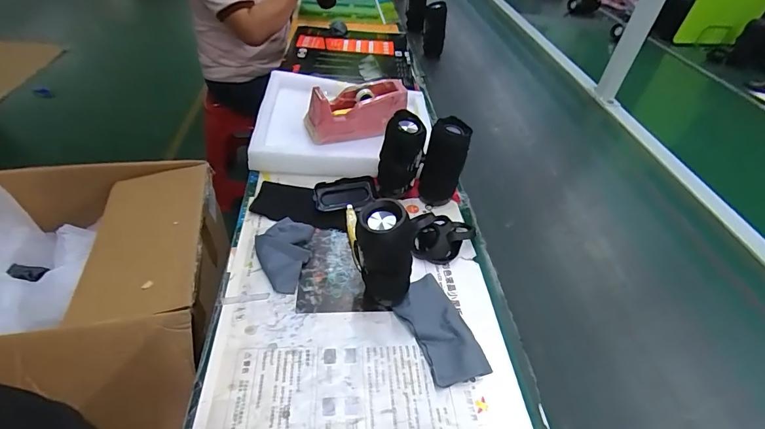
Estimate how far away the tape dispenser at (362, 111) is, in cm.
78.4
